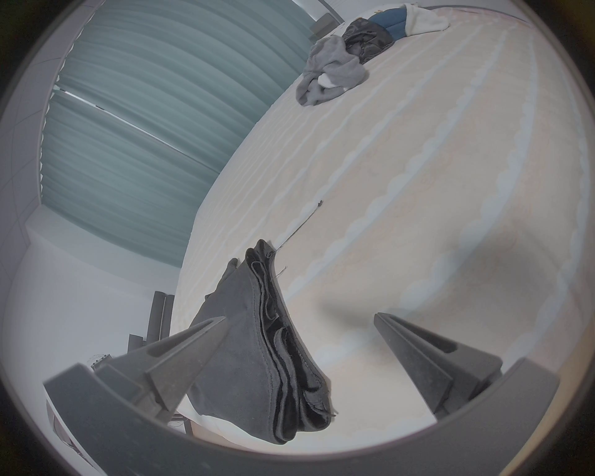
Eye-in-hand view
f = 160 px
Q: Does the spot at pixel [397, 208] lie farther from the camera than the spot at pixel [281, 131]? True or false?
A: false
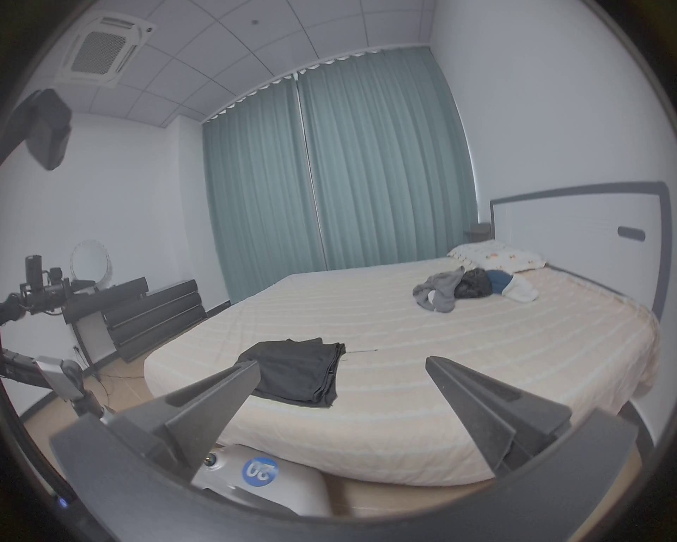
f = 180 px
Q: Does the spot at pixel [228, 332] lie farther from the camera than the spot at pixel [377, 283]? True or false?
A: false
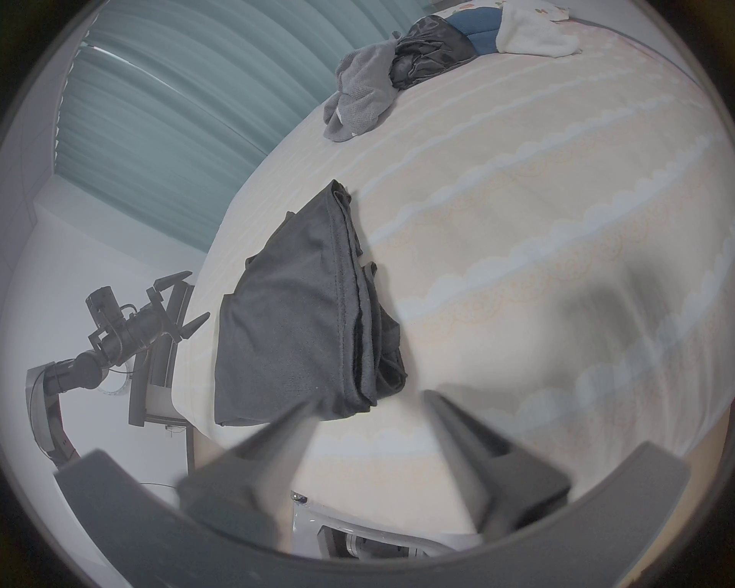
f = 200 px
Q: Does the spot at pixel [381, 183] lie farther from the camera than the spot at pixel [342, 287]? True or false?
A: true
